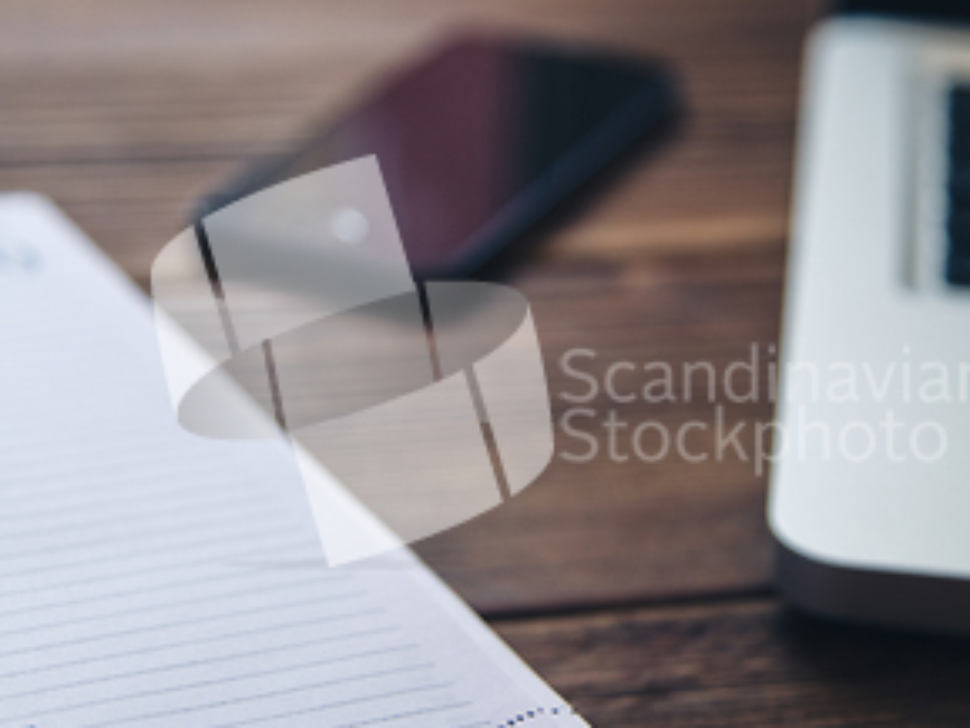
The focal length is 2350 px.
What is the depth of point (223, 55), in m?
0.62
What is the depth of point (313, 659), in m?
0.38
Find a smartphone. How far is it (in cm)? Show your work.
Pixel: (485, 142)
Opposite edges: (196, 219), (676, 88)
Apparent size = sqrt((676 - 196)^2 + (219 - 88)^2) = 498 px
Actual size ≈ 11.5 cm
Depth = focal length * actual size / apparent size = 2350 * 11.5 / 498 = 54.3 cm
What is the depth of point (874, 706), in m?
0.40
